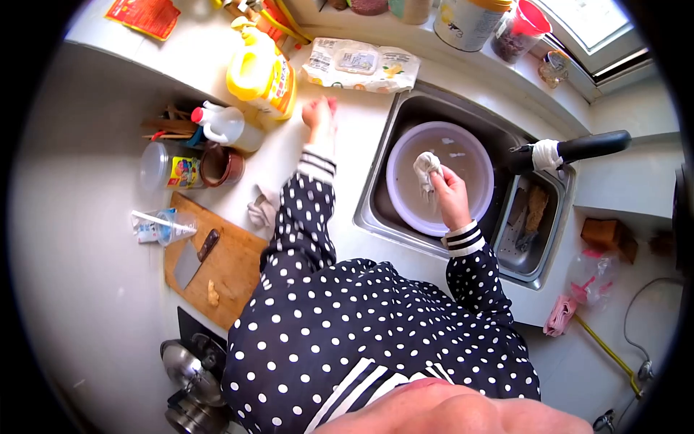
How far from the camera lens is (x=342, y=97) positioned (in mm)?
445

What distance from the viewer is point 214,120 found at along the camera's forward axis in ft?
1.109

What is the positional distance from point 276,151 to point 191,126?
250mm

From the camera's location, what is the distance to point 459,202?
13.47 inches

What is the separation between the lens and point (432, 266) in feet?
1.656

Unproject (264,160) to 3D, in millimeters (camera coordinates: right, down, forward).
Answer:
(-217, -153, 511)

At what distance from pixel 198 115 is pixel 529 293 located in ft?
3.033

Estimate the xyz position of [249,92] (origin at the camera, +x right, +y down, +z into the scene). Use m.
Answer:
(-0.180, -0.227, 0.313)

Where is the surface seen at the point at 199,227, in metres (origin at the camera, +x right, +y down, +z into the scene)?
(-0.435, 0.018, 0.528)

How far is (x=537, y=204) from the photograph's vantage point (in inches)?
20.65

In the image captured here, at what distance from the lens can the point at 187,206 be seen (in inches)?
20.48

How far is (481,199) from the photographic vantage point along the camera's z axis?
1.957 ft

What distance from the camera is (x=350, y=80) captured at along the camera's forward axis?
0.418 meters

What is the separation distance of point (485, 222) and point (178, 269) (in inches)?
39.05

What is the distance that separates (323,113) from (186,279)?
0.644 m

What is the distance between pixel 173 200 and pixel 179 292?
0.324 m

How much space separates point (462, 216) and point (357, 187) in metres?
0.244

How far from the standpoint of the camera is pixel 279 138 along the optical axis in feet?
1.680
